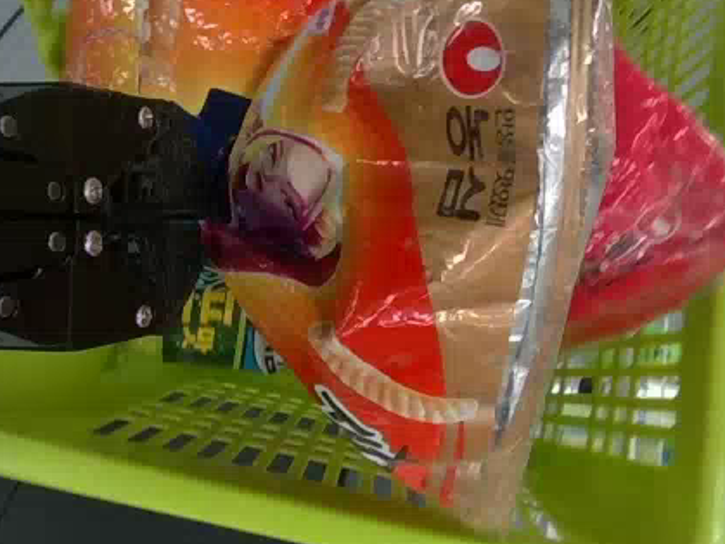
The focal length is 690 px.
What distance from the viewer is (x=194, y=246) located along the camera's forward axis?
0.172 m

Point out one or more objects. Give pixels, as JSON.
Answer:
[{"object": "brown-and-orange snack bag", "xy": [417, 217]}]

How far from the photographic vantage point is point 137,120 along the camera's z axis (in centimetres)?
14.8

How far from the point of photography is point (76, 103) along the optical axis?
132 mm

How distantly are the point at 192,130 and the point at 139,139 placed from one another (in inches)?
0.93

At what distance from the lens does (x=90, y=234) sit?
0.447ft

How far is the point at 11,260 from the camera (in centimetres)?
11.7

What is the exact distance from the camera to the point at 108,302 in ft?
0.471

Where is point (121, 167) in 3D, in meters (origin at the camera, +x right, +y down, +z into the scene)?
(-0.049, -0.022, 0.144)

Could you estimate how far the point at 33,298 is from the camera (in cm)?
12.6

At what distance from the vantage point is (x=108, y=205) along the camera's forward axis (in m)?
0.141

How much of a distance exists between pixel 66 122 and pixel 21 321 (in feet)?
0.120

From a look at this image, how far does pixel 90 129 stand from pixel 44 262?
1.10 inches

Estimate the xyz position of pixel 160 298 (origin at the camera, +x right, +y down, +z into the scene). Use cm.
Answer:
(-4.5, 0.6, 15.9)
